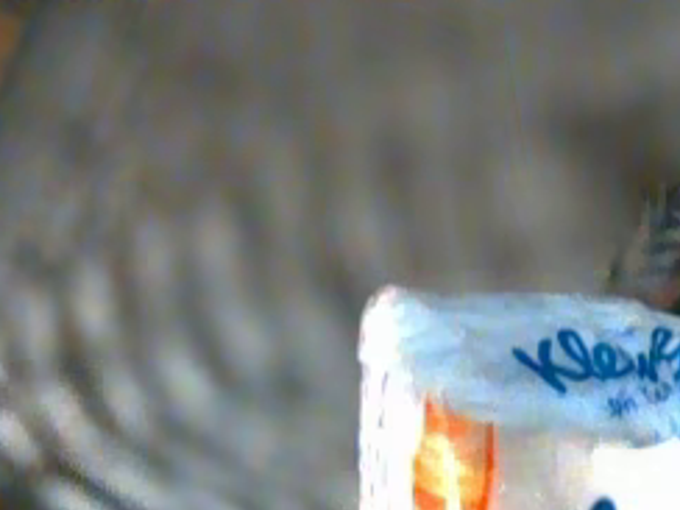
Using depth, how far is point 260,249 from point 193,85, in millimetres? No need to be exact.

43 millimeters.

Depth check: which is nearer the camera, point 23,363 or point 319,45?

Point 319,45.

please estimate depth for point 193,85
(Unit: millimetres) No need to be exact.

237 millimeters.

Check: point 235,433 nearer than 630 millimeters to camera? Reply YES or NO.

YES.

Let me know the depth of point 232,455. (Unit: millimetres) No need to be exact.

258 millimeters.

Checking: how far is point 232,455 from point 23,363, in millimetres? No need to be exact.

61 millimeters.

